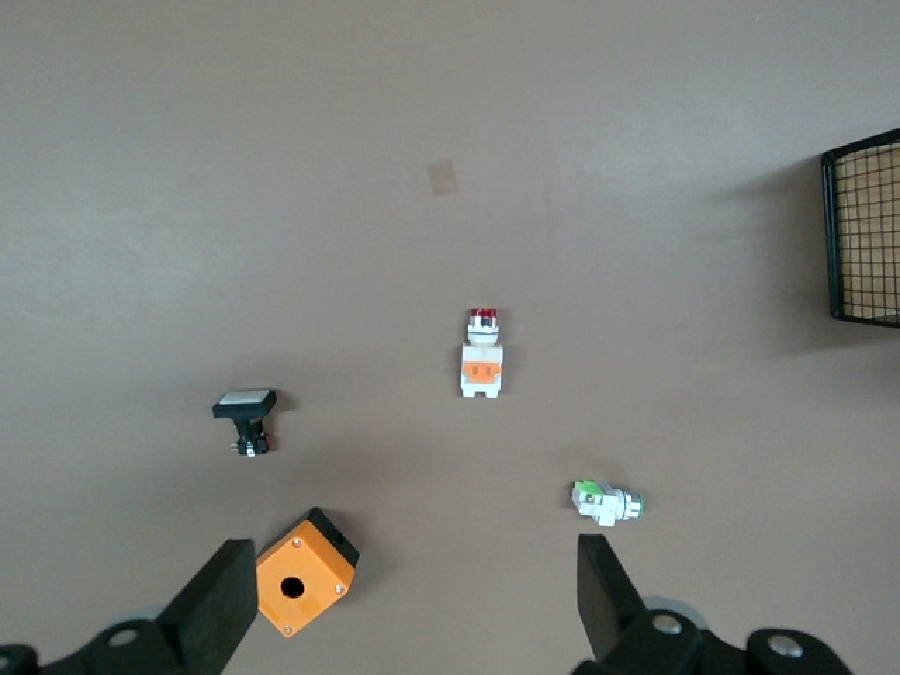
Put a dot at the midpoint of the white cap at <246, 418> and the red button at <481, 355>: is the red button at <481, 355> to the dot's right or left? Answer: right
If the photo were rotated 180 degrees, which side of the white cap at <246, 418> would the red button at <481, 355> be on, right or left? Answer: left
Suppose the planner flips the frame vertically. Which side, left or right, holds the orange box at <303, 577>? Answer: left
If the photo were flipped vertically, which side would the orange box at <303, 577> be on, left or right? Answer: left
